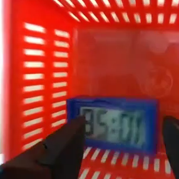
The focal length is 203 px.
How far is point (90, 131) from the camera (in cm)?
14.1
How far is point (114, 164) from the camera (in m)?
0.132
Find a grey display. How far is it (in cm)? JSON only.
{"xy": [115, 124], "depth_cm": 13.7}
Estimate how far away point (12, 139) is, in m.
0.109
